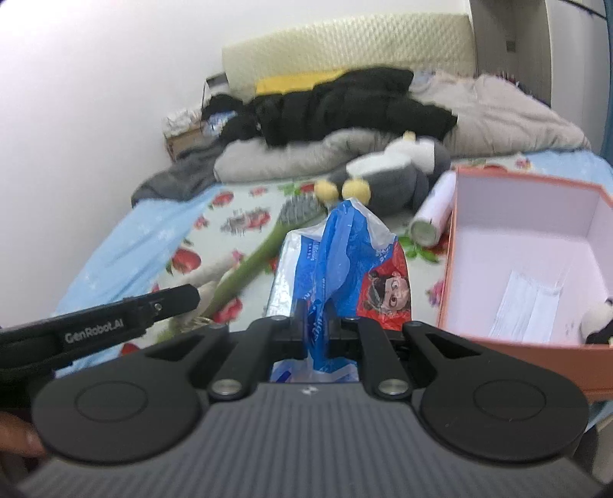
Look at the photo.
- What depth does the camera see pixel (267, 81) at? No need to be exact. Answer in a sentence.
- From the lens, pixel (267, 81) is about 1.75 metres away.
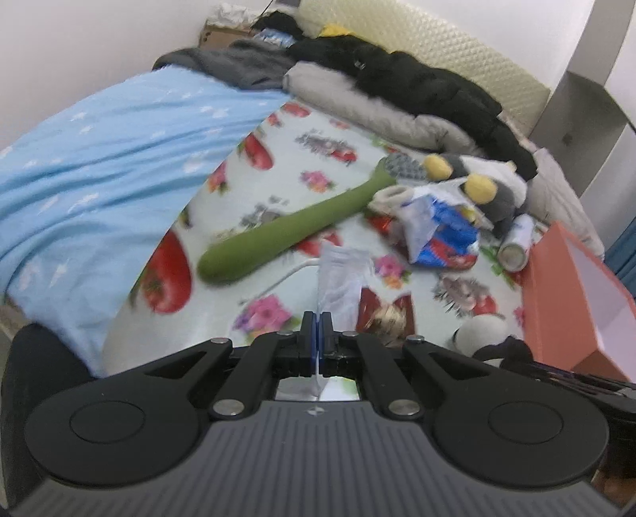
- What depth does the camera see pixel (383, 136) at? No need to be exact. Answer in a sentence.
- From the lens, pixel (383, 136) is about 0.68 metres away.
